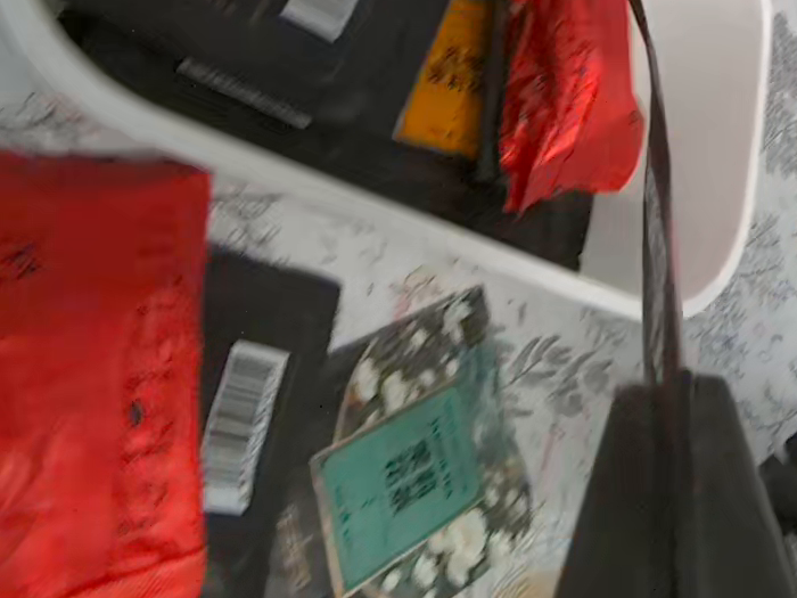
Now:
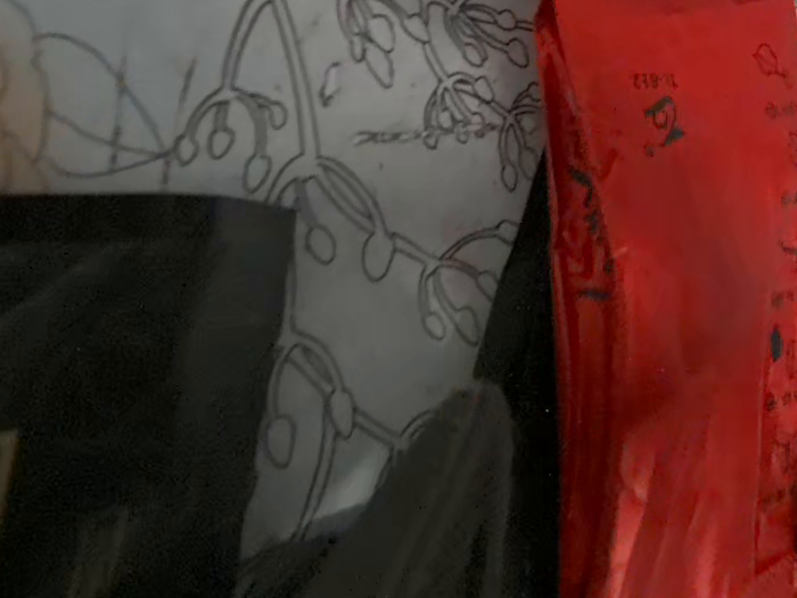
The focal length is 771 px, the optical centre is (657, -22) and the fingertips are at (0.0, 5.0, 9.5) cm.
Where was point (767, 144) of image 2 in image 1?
[138, 276]
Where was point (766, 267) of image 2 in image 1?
[124, 360]
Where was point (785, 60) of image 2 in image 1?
[180, 221]
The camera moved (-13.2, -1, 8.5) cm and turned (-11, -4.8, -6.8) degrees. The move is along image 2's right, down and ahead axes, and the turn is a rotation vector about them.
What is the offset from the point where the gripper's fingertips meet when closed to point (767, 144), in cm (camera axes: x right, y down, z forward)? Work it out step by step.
In image 1: (138, 276)
Lens distortion: small
With the camera's turn undone = (138, 276) rotated by (11, 4.8, 6.8) degrees = (227, 53)
Disparity in x = 227 − 767 = -540 px
Pixels from centre = 227 − 657 = -430 px
Depth = (focal length × move right − pixels from centre × move ahead) ÷ disparity = (771 × (-13.2) − (-430) × 8.5) ÷ (-540) = (-10177.2 − (-3655)) ÷ (-540) = -6522.2 ÷ (-540) = 12.1 cm
Right of the camera ≈ 1.7 cm
Down from the camera ≈ 2.4 cm
From the fingertips = (right, down, depth) − fingertips = (1.7, 2.4, 12.1) − (0.0, 5.0, 9.5) = (1.7, -2.6, 2.6) cm
Between the fingers? no
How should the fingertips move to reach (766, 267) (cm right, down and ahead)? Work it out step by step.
In image 1: (124, 360)
Lens distortion: small
With the camera's turn undone = (124, 360) rotated by (11, 4.8, 6.8) degrees = (215, 123)
Disparity in x = 215 − 766 = -551 px
Pixels from centre = 215 − 657 = -442 px
Depth = (focal length × move right − pixels from centre × move ahead) ÷ disparity = (771 × (-13.2) − (-442) × 8.5) ÷ (-551) = (-10177.2 − (-3757)) ÷ (-551) = -6420.2 ÷ (-551) = 11.7 cm
Right of the camera ≈ 1.6 cm
Down from the camera ≈ 4.1 cm
From the fingertips = (right, down, depth) − fingertips = (1.6, 4.1, 11.7) − (0.0, 5.0, 9.5) = (1.6, -0.9, 2.2) cm
Between the fingers? no
